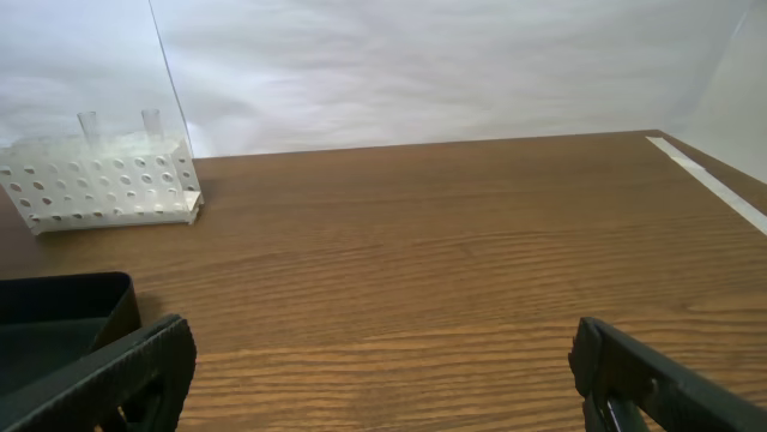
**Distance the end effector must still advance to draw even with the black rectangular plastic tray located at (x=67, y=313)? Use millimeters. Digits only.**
142

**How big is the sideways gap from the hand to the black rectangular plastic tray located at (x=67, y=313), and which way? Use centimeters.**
left: 27.5

